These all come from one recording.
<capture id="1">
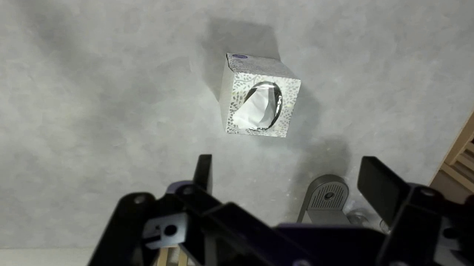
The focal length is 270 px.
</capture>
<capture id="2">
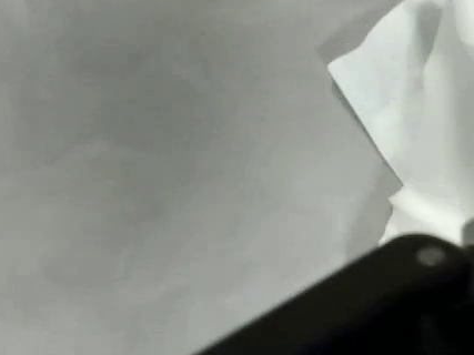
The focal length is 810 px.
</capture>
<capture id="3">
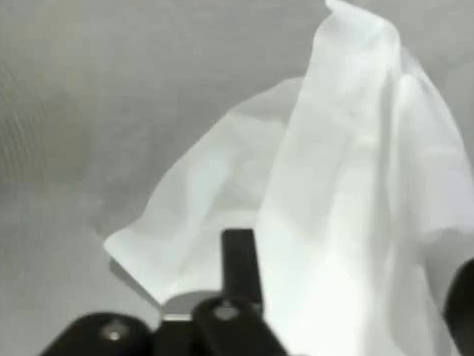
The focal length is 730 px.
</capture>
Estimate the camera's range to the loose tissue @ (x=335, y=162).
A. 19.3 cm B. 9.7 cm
A.
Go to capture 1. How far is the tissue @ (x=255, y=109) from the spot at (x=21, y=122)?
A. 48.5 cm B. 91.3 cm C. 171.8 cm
A.
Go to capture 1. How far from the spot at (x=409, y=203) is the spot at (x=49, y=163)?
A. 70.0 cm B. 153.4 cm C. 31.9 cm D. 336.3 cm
A.
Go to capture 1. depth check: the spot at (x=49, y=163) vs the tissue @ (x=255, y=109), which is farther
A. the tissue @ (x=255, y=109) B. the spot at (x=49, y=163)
B.
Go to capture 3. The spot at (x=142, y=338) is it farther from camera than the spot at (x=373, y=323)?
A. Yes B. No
B.
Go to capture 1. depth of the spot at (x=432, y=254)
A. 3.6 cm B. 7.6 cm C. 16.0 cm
B.
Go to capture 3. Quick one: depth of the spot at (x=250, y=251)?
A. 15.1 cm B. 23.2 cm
A.
